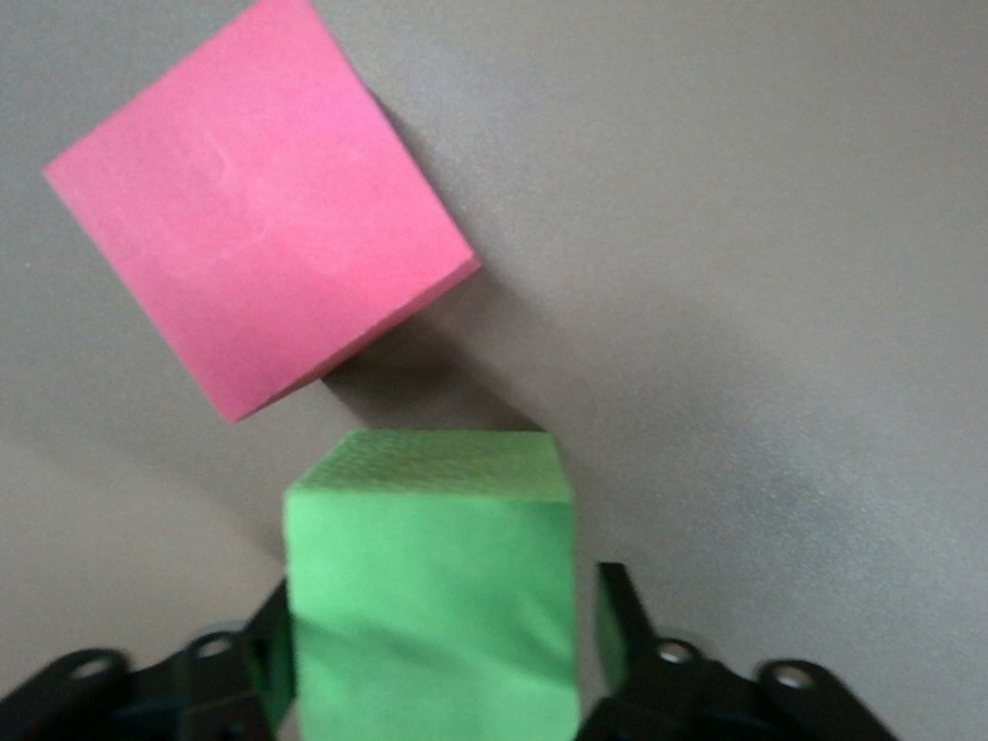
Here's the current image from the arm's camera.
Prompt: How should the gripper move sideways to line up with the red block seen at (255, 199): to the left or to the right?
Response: left

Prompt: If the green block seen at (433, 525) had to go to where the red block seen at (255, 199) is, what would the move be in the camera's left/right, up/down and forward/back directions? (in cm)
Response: left by 3.2 centimeters, up by 6.3 centimeters and back by 1.1 centimeters

